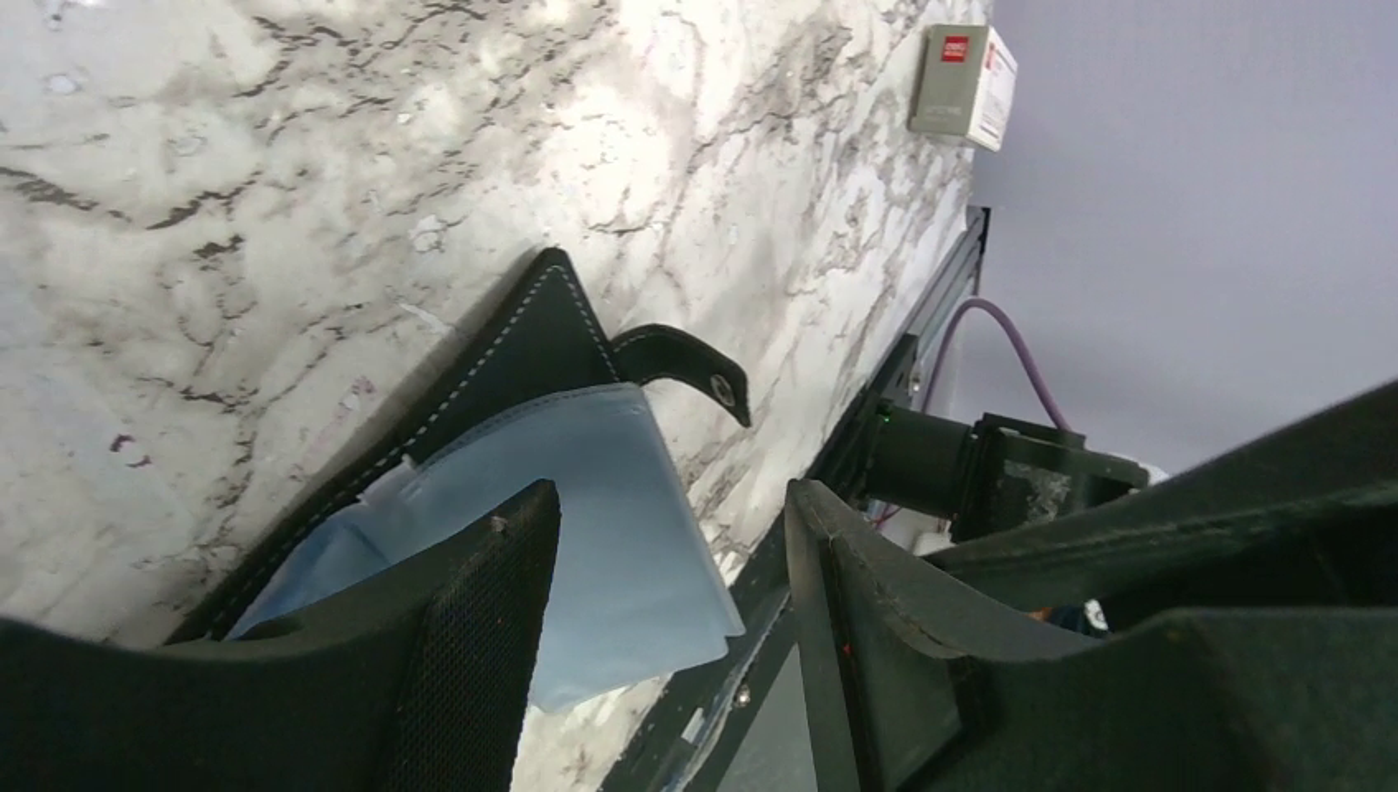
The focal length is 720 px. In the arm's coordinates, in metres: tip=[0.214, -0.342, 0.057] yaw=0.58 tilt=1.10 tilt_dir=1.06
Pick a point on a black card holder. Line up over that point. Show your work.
Black card holder: pixel (541, 353)
Where the gripper would land: (620, 478)
Error right in the picture ≈ 0.007 m (as if seen from straight overhead; perspective puts the point's pixel left of the landing spot)
Error up in the picture ≈ 0.022 m
Picture right, in the arm's axes = (cos(yaw), sin(yaw)) = (cos(0.58), sin(0.58)) = (0.836, 0.548)
Picture up, in the arm's axes = (-sin(yaw), cos(yaw)) = (-0.548, 0.836)
Move = error right × picture right + error up × picture up = 0.007 × (0.836, 0.548) + 0.022 × (-0.548, 0.836) = (-0.006, 0.022) m
Target = tip + move = (0.214, -0.342) + (-0.006, 0.022) = (0.208, -0.320) m
Length of the move = √((-0.006)² + 0.022²) = 0.023 m
Lined up to begin with (within 0.02 m)? 0.023 ≥ 0.02, so no
